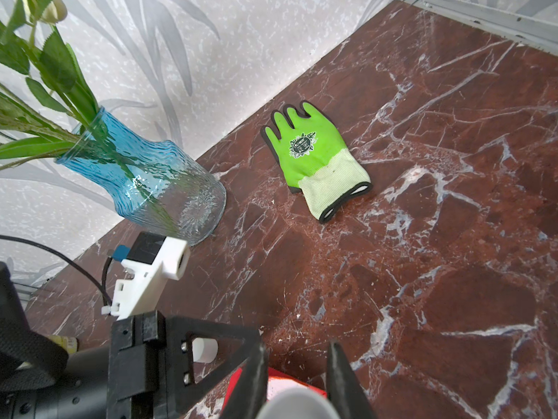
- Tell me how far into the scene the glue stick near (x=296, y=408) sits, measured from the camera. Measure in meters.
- 0.063 meters
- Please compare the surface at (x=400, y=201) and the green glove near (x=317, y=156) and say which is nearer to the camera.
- the surface at (x=400, y=201)
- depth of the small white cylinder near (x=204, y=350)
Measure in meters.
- 0.279 meters
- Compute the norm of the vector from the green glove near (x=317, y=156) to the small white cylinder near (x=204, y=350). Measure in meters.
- 0.263 meters
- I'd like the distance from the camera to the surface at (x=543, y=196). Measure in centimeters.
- 18.7 centimeters
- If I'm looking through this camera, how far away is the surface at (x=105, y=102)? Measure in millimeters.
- 489 millimeters
